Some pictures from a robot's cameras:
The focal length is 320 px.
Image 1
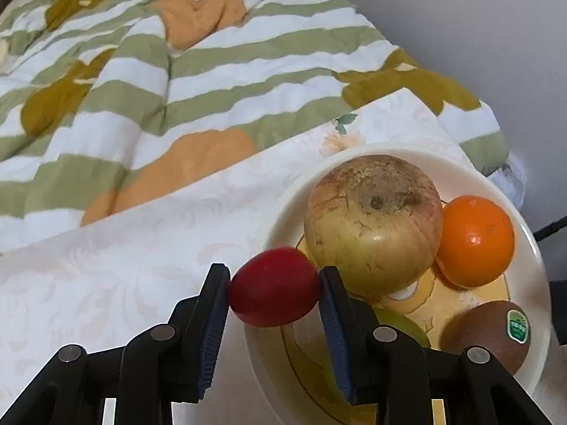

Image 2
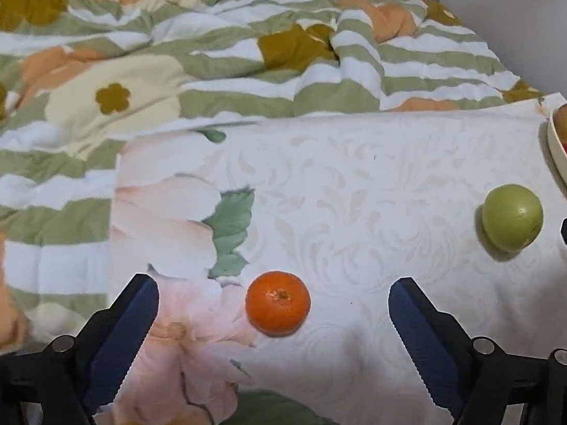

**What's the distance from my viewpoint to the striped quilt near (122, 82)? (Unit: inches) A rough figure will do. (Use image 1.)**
The range from the camera to the striped quilt near (122, 82) is 17 in.

